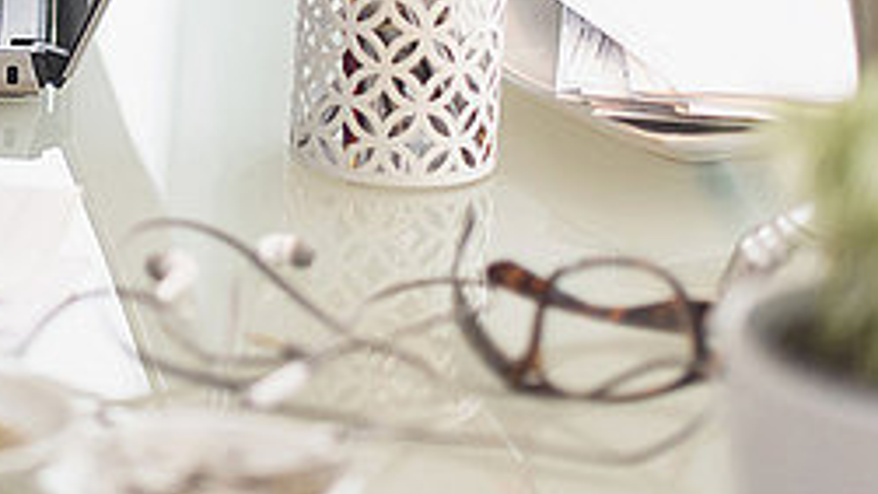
Input: the depth at the patterned pencil holder?
Output: The patterned pencil holder sits about 1.34 m away.
Input: Need depth of the point at (187,155) from the camera.
Output: Roughly 1.40 m.
Input: Distance from the patterned pencil holder near (400,57) to the eyeglasses near (585,327)?
Output: It comes to 0.14 m.
Input: Okay, the point at (169,110) versus the eyeglasses: which one's closer to the camera?
Output: The eyeglasses is closer to the camera.
Input: Is the separation between the point at (5,271) and the camera under 0.6 m? Yes or no?
Output: No
Input: What's the distance from my viewpoint to the point at (19,320)?
Output: The point at (19,320) sits about 1.21 m away.
